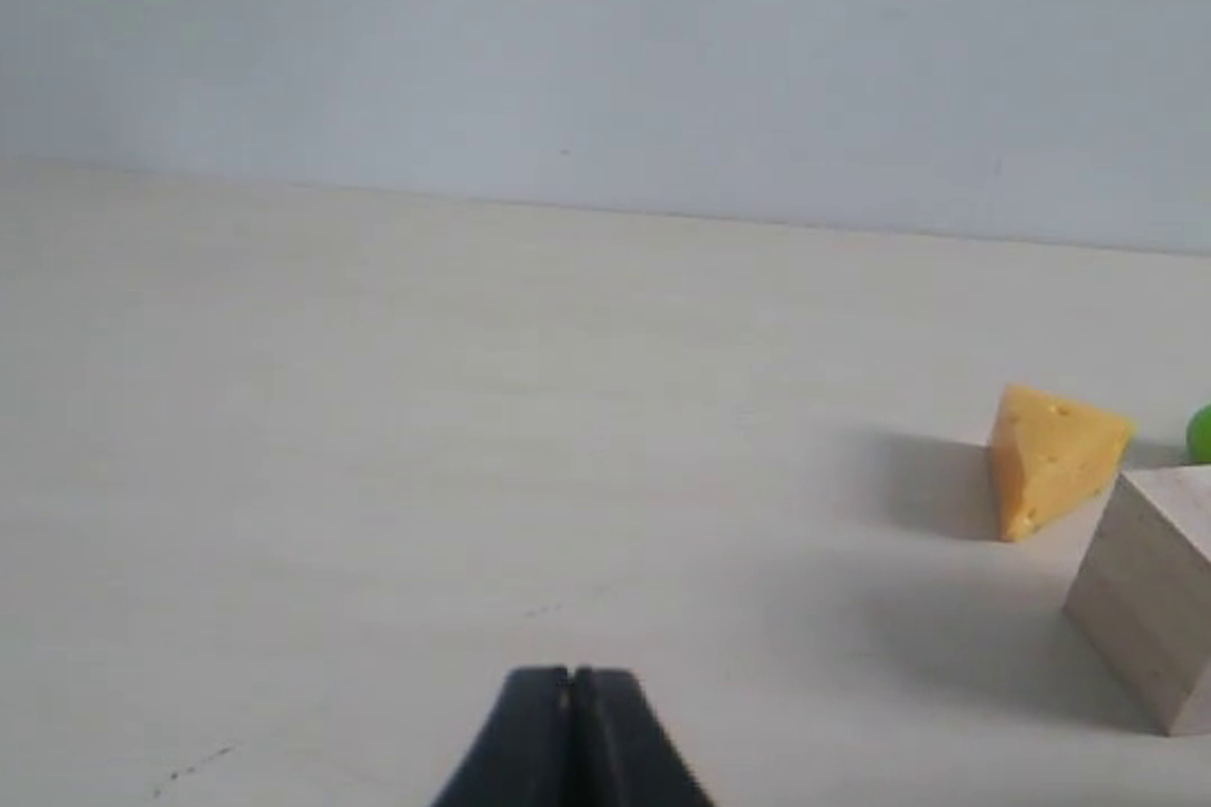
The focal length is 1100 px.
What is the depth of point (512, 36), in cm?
61.6
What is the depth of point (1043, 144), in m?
0.644
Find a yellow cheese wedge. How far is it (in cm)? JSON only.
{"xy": [1052, 458], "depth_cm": 41.4}
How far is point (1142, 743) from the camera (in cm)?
34.7
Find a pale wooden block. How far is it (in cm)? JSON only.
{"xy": [1198, 592], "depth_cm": 32.9}
